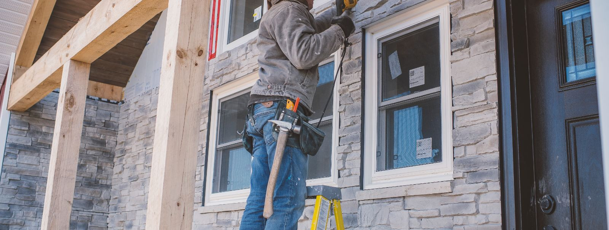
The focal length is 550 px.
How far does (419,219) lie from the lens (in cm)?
322

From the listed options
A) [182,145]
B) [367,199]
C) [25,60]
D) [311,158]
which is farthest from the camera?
[25,60]

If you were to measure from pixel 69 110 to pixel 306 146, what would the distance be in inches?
104

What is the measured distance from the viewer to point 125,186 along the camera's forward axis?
21.9ft

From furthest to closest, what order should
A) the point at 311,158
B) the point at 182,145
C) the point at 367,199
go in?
the point at 311,158
the point at 367,199
the point at 182,145

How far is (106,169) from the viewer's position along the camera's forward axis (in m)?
7.01

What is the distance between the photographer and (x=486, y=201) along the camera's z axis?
2.89m

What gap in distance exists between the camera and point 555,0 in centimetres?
302

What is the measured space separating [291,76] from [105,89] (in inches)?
195

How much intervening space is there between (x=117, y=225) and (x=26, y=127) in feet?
5.16

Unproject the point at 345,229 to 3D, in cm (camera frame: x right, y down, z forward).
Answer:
(27, 77, 371)

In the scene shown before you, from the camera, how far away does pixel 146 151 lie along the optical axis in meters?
6.36

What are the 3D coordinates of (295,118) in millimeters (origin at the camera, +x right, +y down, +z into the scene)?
(-45, 19, 2754)

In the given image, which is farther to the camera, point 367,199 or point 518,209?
point 367,199

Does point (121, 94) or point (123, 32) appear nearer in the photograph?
point (123, 32)

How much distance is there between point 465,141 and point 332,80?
56.7 inches

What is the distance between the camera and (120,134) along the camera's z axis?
7.12m

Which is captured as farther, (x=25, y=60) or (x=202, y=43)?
(x=25, y=60)

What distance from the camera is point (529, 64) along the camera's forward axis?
9.98 feet

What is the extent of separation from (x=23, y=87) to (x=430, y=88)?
176 inches

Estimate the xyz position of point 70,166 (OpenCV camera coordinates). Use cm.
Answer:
(-190, 42, 447)

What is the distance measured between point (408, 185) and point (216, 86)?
8.96 ft

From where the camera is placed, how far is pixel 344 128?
12.6 feet
